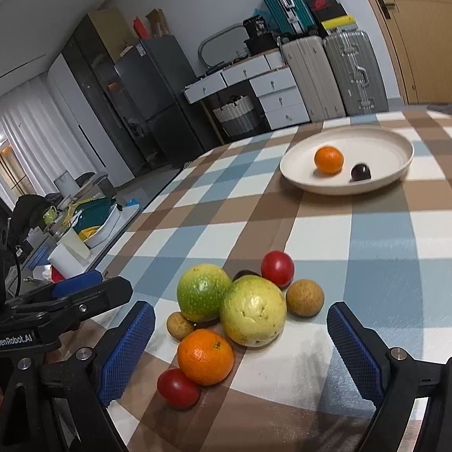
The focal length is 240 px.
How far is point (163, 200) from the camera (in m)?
0.508
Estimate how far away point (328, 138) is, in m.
0.358
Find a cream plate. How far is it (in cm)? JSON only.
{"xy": [385, 151], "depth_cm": 28.2}
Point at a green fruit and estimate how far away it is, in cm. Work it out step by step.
Pixel: (203, 285)
Edges: (190, 320), (212, 264)
Size in pixels = √((212 - 190)² + (320 - 264)²) = 60 px
Real size ≈ 5.0 cm
Depth = focal length × real size / size in pixels = 240 × 5.0 / 60 = 20.0 cm
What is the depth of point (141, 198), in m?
2.315
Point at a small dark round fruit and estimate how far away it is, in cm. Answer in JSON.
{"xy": [175, 387], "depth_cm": 13.7}
